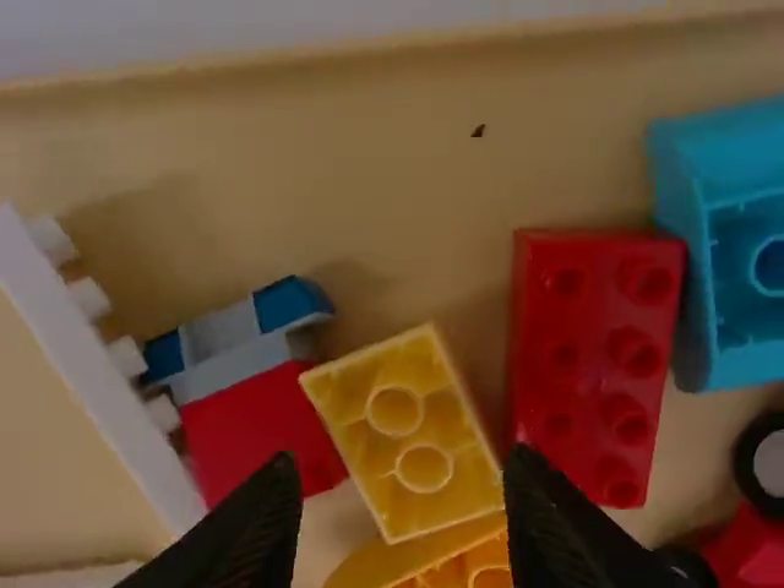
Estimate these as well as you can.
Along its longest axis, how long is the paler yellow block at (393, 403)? about 1.9 inches
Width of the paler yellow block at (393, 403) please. about 1.2 inches
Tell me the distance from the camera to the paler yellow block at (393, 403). about 4.3 inches
